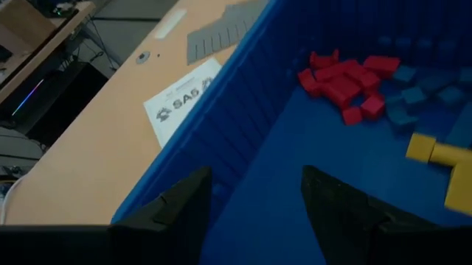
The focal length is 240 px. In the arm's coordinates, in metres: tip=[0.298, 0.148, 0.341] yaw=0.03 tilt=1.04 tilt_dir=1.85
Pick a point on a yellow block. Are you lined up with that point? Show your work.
Yellow block: pixel (458, 202)
Where the gripper would land, going straight down: below the image
Offset right in the image: about 0.190 m
Offset up in the image: about 0.071 m
Image right, in the arm's axes = (cos(yaw), sin(yaw)) = (cos(0.03), sin(0.03)) = (1.000, 0.030)
Image up, in the arm's axes = (-sin(yaw), cos(yaw)) = (-0.030, 1.000)
Move = offset right * image right + offset up * image up = 0.190 * (1.000, 0.030) + 0.071 * (-0.030, 1.000) = (0.188, 0.077) m
New position = tip + move = (0.298, 0.148) + (0.188, 0.077) = (0.486, 0.225) m
Length of the move = sqrt(0.188^2 + 0.077^2) = 0.203 m
Lined up (within 0.02 m)? 0.203 >= 0.02, so no
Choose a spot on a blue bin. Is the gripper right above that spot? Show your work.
Blue bin: pixel (258, 131)
Where the gripper would land, going straight down: below the image
Offset right in the image: about -0.083 m
Offset up in the image: about 0.248 m
Image right, in the arm's axes = (cos(yaw), sin(yaw)) = (cos(0.03), sin(0.03)) = (1.000, 0.030)
Image up, in the arm's axes = (-sin(yaw), cos(yaw)) = (-0.030, 1.000)
Move = offset right * image right + offset up * image up = -0.083 * (1.000, 0.030) + 0.248 * (-0.030, 1.000) = (-0.090, 0.246) m
New position = tip + move = (0.298, 0.148) + (-0.090, 0.246) = (0.208, 0.394) m
Length of the move = sqrt((-0.090)^2 + 0.246^2) = 0.262 m
Lined up (within 0.02 m)? 0.262 >= 0.02, so no
